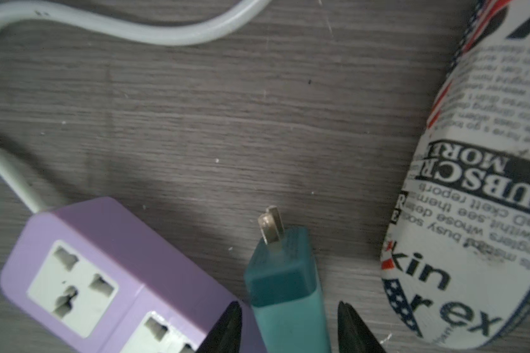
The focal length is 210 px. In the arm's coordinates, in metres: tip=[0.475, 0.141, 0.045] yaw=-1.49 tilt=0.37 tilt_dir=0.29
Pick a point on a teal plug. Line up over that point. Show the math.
Teal plug: at (289, 297)
Spot straight below the gripper: (294, 313)
Offset right in the image ≈ -0.001 m
Offset up in the image ≈ 0.017 m
Image right, in the arm's axes = (cos(yaw), sin(yaw)) = (cos(-1.49), sin(-1.49)) = (0.081, -0.997)
Image up, in the arm's axes = (-sin(yaw), cos(yaw)) = (0.997, 0.081)
Move = offset right × image right + offset up × image up = -0.001 × (0.081, -0.997) + 0.017 × (0.997, 0.081) = (0.017, 0.002) m
Target = tip + move = (0.475, 0.141) + (0.017, 0.002) = (0.492, 0.143) m
Distance to move = √(0.017² + 0.002²) = 0.017 m
Already lined up (within 0.02 m)? 0.017 < 0.02, so yes
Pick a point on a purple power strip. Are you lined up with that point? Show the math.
Purple power strip: at (98, 280)
Spot straight below the gripper: (294, 313)
Offset right in the image ≈ -0.087 m
Offset up in the image ≈ 0.014 m
Image right, in the arm's axes = (cos(yaw), sin(yaw)) = (cos(-1.49), sin(-1.49)) = (0.081, -0.997)
Image up, in the arm's axes = (-sin(yaw), cos(yaw)) = (0.997, 0.081)
Move = offset right × image right + offset up × image up = -0.087 × (0.081, -0.997) + 0.014 × (0.997, 0.081) = (0.007, 0.088) m
Target = tip + move = (0.475, 0.141) + (0.007, 0.088) = (0.482, 0.229) m
Distance to move = √(0.007² + 0.088²) = 0.088 m
Lined up (within 0.02 m)? 0.088 ≥ 0.02, so no
